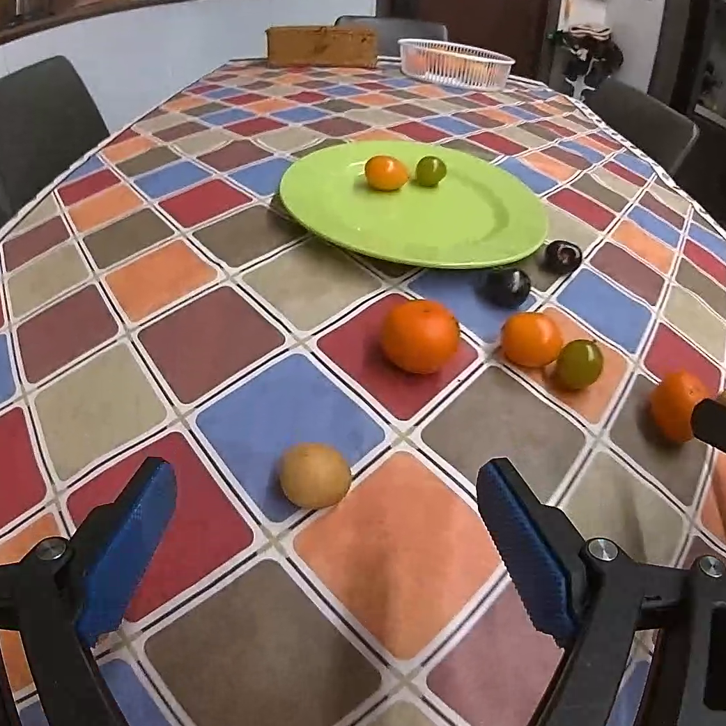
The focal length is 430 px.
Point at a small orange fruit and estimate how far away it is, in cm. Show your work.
Pixel: (419, 330)
Opposite edges: (392, 362), (446, 308)
Apparent span = sqrt((446 - 392)^2 + (362 - 308)^2) = 76 px
Actual span ≈ 3.7 cm
Distance from the camera = focal length * actual span / apparent span = 430 * 3.7 / 76 = 20.9 cm
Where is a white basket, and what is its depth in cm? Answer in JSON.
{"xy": [430, 60], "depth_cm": 70.5}
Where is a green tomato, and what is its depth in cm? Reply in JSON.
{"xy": [581, 359], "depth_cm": 19.5}
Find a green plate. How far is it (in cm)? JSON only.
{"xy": [480, 217], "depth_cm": 31.9}
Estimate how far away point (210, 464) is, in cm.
17.9
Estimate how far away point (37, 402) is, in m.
0.20
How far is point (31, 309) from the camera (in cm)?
25.0
